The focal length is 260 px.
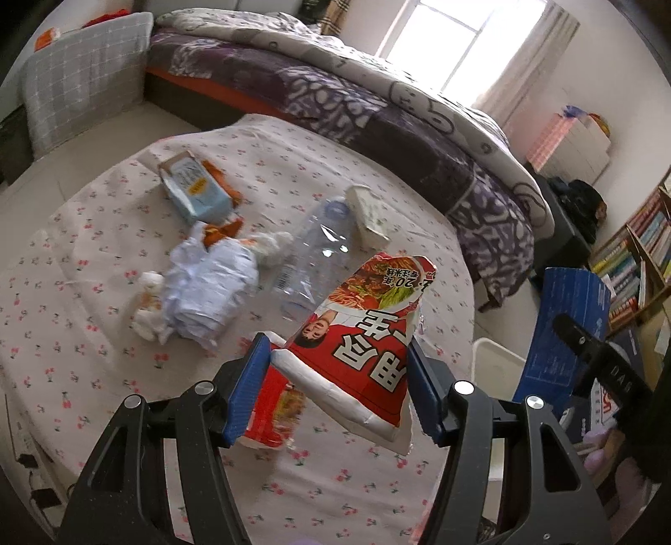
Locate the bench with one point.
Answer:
(84,336)

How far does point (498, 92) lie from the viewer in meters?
1.523

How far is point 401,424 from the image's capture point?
0.293 feet

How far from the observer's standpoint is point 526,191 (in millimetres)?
536

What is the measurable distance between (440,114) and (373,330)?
68.7 cm

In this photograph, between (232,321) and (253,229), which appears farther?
(253,229)

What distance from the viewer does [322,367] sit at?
0.099 m

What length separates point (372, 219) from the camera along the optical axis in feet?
1.131

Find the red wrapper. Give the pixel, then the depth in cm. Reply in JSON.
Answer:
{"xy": [361, 344], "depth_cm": 10.7}

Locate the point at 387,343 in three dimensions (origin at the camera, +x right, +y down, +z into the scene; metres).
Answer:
(0.022, 0.030, 0.107)

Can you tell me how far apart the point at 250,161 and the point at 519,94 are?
2.475 metres

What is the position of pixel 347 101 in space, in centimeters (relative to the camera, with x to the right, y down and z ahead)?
(2.7, -41.1, 51.7)

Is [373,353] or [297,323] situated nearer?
[373,353]

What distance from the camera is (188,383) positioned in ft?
0.624

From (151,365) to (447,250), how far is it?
465 millimetres

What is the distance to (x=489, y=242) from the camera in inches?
20.59

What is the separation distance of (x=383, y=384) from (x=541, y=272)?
57.12 inches

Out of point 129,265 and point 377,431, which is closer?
point 377,431

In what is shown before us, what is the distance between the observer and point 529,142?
1672mm
